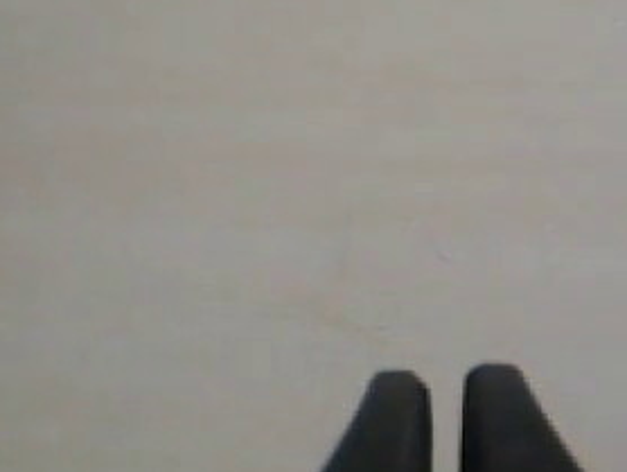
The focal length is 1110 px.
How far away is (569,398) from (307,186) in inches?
5.88

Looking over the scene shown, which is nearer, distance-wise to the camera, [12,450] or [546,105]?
[12,450]

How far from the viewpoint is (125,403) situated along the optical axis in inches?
14.83

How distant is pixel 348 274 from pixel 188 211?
8.0 cm

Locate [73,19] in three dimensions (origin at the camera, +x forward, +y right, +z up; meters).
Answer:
(0.584, -0.122, 0.112)

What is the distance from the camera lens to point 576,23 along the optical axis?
496mm

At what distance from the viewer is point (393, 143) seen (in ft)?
1.489

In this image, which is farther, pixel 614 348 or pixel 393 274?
pixel 393 274

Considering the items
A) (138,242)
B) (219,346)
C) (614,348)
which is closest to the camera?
(614,348)

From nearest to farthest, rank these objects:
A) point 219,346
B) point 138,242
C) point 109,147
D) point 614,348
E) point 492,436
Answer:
point 492,436 → point 614,348 → point 219,346 → point 138,242 → point 109,147

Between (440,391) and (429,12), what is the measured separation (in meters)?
0.437

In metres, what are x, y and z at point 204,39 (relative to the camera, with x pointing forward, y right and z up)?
(0.545, -0.053, 0.095)

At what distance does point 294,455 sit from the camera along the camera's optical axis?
34.6 cm

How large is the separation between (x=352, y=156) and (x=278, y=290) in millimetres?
76

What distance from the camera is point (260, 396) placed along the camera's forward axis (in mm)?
367

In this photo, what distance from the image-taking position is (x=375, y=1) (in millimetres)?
544

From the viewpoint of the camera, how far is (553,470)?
0.093 metres

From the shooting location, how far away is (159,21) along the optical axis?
22.31 inches

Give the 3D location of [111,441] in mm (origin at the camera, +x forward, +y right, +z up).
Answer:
(365, -62, -64)

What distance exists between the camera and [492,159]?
0.433 metres

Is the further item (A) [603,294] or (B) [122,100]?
(B) [122,100]

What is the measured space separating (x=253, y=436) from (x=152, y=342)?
0.060 m

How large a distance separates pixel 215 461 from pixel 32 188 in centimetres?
17.6
